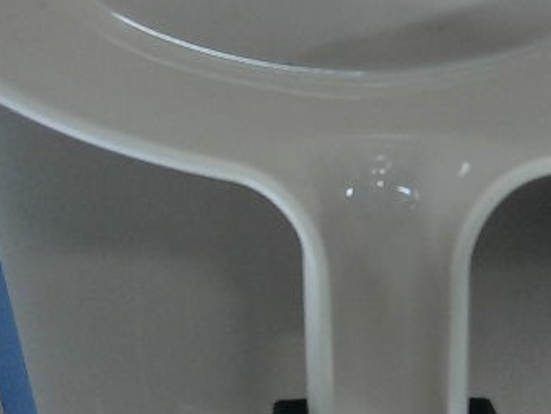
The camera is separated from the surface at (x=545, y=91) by 0.176 m.
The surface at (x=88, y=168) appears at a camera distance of 0.208 m.
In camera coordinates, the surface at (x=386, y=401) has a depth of 0.162 m.
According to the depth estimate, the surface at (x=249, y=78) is 0.193 m from the camera.
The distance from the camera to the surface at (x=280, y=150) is 0.165 m.
